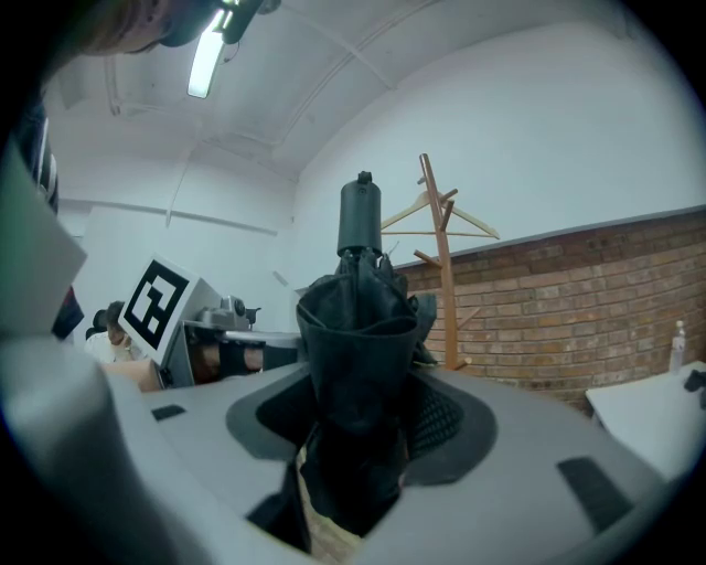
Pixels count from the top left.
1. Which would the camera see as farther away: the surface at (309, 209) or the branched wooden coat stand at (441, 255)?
the surface at (309, 209)
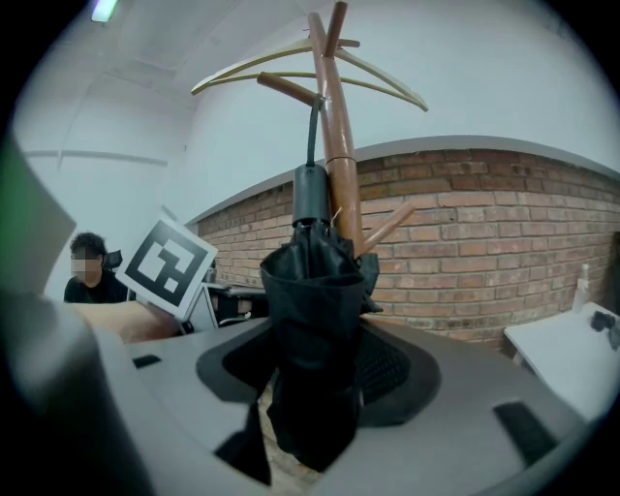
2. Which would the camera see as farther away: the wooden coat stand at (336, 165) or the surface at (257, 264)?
the surface at (257, 264)
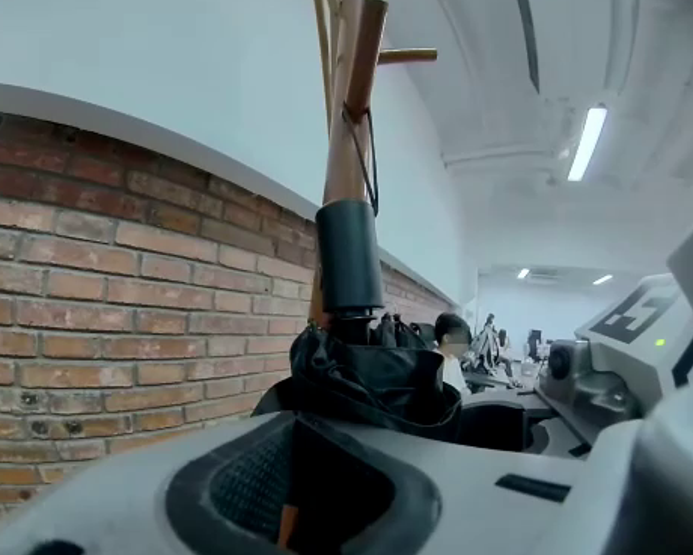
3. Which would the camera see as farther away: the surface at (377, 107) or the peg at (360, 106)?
the surface at (377, 107)
